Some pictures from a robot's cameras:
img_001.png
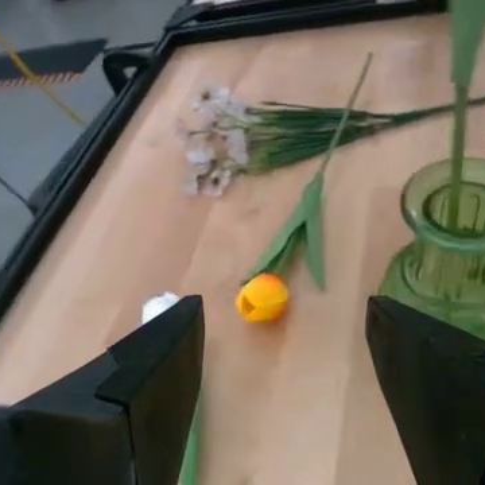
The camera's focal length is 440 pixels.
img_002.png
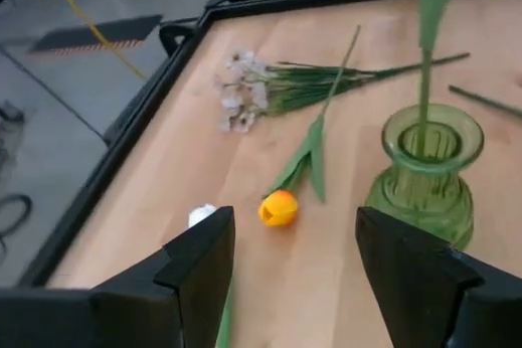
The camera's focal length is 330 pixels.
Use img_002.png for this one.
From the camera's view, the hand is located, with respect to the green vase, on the left.
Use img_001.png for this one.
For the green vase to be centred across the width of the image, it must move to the left.
